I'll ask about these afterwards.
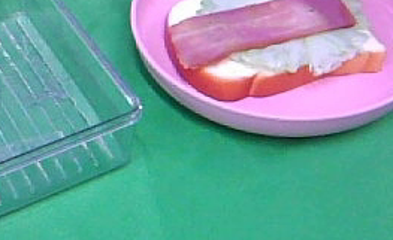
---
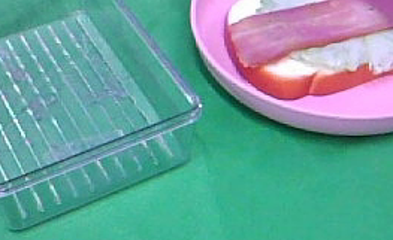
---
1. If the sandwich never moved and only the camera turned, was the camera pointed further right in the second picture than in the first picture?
No
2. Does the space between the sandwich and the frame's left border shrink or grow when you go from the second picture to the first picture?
Shrink
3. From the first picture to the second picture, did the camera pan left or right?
Left
